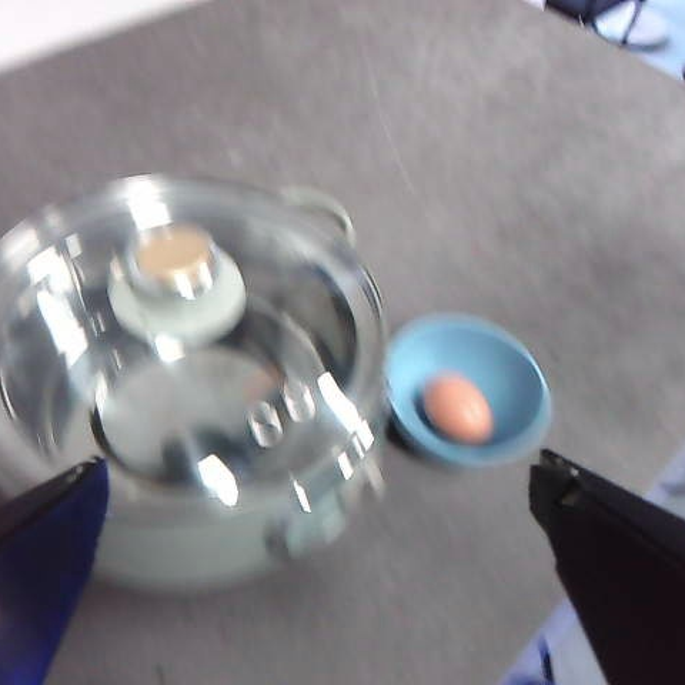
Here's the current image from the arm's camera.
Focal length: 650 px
Query: In image terms, is the egg left of the end effector? True or false?
Result: False.
Query: how far forward along the gripper's axis is the plate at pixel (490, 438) relative to the finger tips
I need it in mm.
Result: 304 millimeters.
Query: left shift needed to align gripper with the plate? True or false?
Result: False.
Query: The egg is how far from the camera (mm)?
Result: 474 millimeters.
Query: Would the steamer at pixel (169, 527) remain out ahead of the end effector after it moves 200 millimeters forward? True or false?
Result: False.
